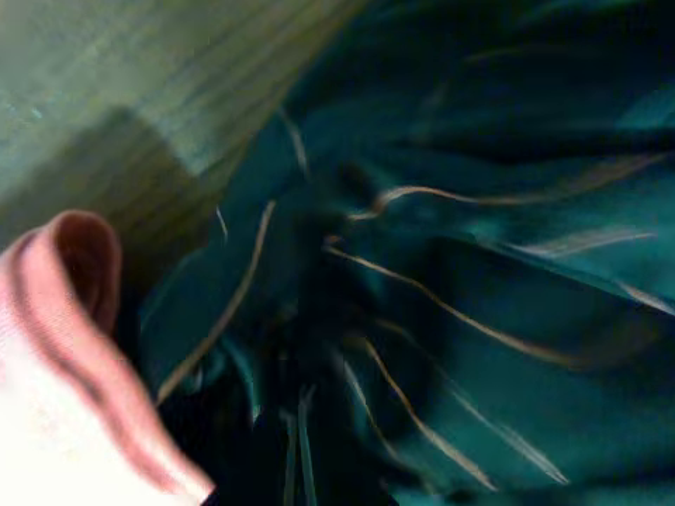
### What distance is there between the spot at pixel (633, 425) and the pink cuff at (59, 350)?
3.8 in

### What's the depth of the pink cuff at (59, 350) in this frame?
2.9 in

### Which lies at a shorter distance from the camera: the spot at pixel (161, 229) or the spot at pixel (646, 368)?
The spot at pixel (646, 368)

